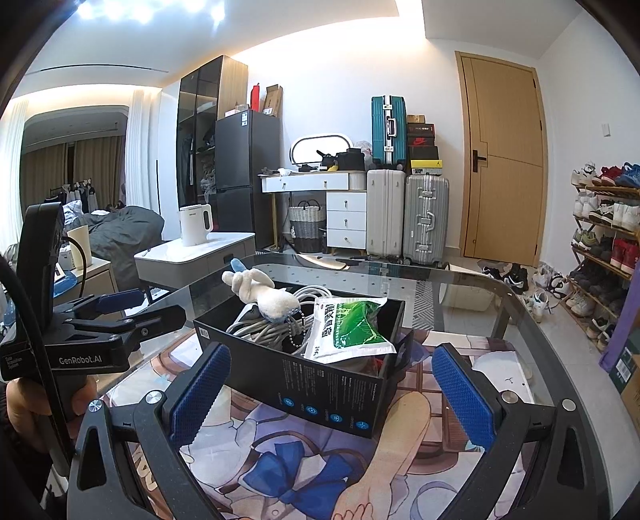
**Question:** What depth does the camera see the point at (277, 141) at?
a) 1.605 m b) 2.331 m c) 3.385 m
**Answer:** b)

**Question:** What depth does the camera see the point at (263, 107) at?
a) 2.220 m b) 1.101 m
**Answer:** a)

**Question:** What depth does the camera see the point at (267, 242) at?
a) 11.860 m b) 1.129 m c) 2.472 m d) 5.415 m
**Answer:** c)

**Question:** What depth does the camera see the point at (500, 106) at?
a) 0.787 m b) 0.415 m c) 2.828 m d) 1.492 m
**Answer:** d)

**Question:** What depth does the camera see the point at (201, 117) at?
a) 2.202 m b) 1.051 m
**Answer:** a)

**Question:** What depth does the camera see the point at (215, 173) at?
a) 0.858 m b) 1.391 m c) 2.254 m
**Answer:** c)

